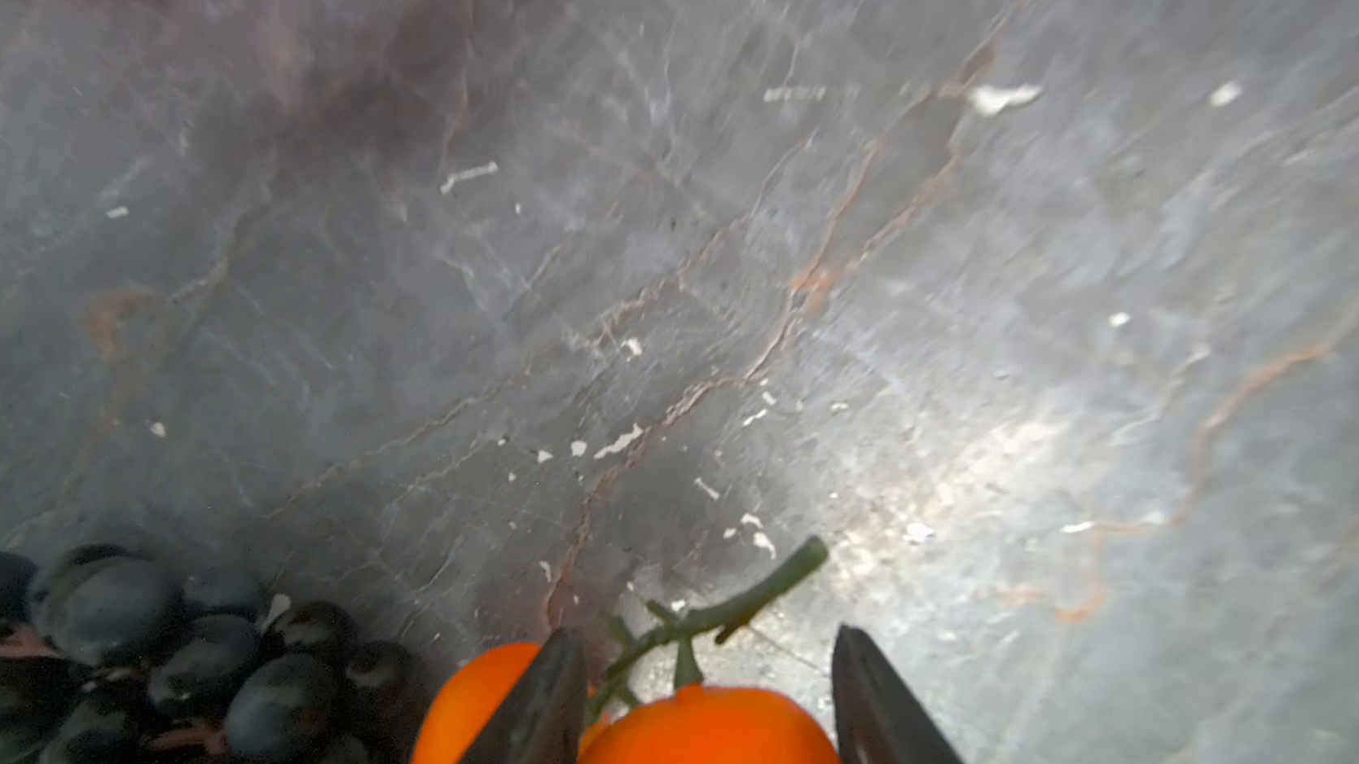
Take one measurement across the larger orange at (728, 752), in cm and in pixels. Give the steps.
Real size ≈ 3.8 cm
Edge pixels: (584, 752), (835, 752)
Apparent size = 835 − 584 = 251 px
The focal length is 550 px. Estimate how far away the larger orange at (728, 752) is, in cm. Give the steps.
Depth = focal length × real size ÷ apparent size = 550 × 3.8 ÷ 251 = 8.3 cm
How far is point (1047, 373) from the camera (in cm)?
13.7
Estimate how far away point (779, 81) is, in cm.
13.7
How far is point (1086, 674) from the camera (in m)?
0.138
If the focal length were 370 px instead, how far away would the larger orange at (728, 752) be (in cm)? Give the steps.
Depth = focal length × real size ÷ apparent size = 370 × 3.8 ÷ 251 = 5.6 cm
